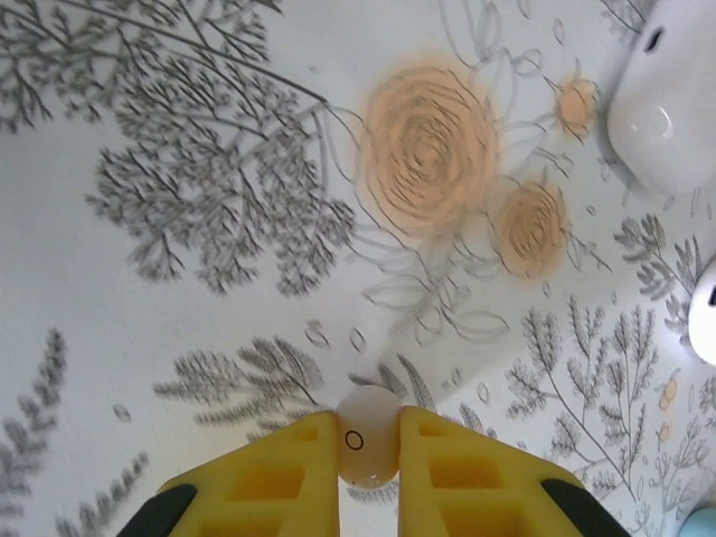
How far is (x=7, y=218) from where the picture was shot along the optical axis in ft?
0.216

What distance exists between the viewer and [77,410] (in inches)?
2.95

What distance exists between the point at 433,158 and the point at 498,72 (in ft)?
0.097

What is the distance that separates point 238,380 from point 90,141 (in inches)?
2.00

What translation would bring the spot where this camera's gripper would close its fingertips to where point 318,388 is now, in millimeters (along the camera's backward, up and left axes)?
(-5, 8, 11)

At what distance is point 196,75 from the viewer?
0.248ft

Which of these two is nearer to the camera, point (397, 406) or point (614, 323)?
point (397, 406)

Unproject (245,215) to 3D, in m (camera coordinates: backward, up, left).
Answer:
(-0.084, 0.010, 0.022)

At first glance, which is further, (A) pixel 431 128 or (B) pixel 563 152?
(B) pixel 563 152

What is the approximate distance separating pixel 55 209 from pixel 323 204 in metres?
0.047

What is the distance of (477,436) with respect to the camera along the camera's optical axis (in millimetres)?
78

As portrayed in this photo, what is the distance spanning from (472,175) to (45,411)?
10.2cm

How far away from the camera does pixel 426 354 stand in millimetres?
113

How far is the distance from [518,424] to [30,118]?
0.466 ft

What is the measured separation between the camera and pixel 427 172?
0.340ft

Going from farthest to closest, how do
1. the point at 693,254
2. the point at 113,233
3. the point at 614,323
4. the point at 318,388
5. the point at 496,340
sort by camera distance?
the point at 693,254
the point at 614,323
the point at 496,340
the point at 318,388
the point at 113,233

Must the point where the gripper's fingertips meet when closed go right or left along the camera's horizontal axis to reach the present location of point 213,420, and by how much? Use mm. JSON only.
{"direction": "left", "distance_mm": 31}

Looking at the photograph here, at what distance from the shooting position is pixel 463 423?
124mm

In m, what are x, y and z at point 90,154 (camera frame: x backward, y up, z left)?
(-0.070, 0.018, 0.044)

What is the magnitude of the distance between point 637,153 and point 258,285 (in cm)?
11.5

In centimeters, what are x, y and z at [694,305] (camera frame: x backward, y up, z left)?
(-17.4, -1.5, -13.5)

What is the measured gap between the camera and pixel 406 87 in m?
0.097

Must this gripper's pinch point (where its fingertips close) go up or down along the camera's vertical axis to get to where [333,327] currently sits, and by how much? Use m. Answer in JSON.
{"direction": "up", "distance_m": 0.022}

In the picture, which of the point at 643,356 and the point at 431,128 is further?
the point at 643,356

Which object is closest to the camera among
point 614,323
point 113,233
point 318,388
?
point 113,233

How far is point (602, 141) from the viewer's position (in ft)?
0.441

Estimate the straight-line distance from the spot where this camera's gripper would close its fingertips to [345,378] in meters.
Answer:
0.014
